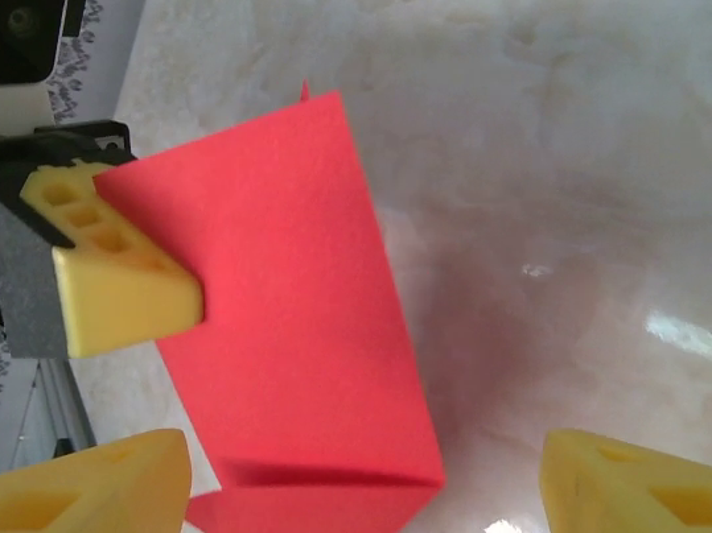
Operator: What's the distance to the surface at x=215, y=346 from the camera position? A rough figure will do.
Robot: I'd say 0.14 metres.
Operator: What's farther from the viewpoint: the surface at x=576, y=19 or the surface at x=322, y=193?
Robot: That's the surface at x=576, y=19.
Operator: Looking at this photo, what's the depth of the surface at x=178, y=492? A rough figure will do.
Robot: Looks like 0.09 metres.
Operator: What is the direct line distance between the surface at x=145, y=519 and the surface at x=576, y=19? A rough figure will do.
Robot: 0.19 metres or so.
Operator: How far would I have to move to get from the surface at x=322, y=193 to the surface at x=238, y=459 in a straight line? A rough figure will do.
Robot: Straight line: 0.09 metres.
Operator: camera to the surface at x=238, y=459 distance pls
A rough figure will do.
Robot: Estimated at 0.15 metres.
